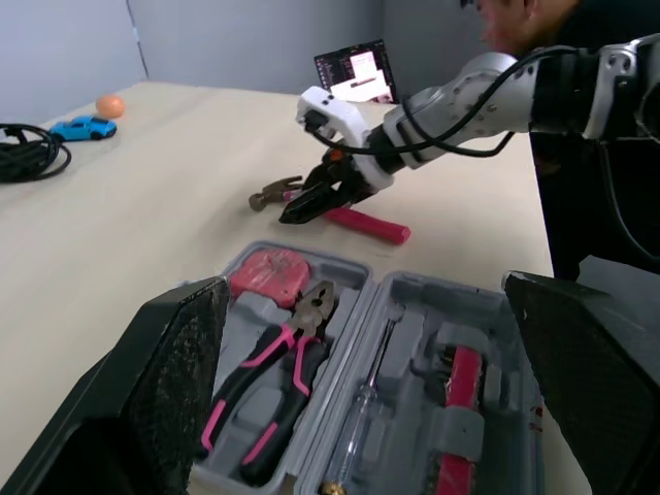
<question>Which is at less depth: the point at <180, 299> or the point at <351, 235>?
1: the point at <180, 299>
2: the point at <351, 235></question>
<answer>1: the point at <180, 299></answer>
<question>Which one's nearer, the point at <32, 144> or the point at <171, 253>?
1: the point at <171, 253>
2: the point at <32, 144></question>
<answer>1: the point at <171, 253></answer>
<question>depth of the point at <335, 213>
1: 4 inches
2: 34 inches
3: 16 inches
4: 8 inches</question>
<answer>3: 16 inches</answer>
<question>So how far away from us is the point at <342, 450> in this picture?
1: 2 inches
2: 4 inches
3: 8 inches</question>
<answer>3: 8 inches</answer>
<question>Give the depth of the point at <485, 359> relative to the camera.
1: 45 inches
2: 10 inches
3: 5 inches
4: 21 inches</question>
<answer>2: 10 inches</answer>
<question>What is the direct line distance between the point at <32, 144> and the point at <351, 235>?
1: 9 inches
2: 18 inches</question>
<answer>2: 18 inches</answer>
